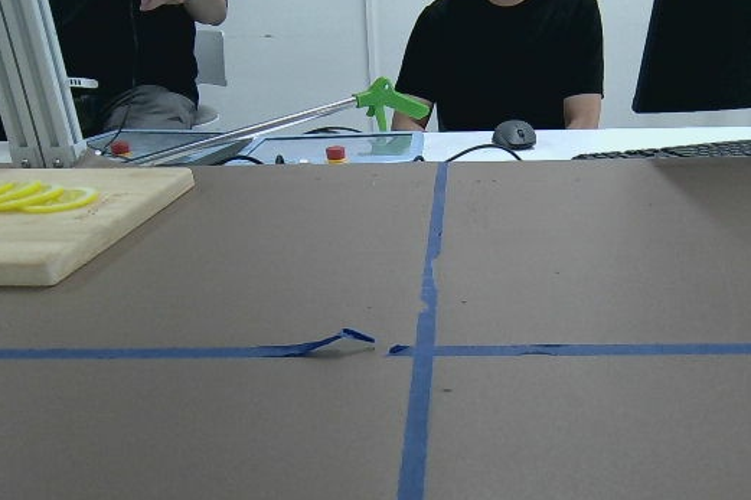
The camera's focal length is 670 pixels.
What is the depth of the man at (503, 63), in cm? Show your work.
Actual span ≈ 47.9 cm
Endpoints: (402, 63), (603, 63)
Span in pixels = 603 - 402 = 201 px
Distance = focal length × actual span / span in pixels = 670 × 47.9 / 201 = 159.7 cm
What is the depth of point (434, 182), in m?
0.622
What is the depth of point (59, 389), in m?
0.314
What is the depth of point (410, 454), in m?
0.265
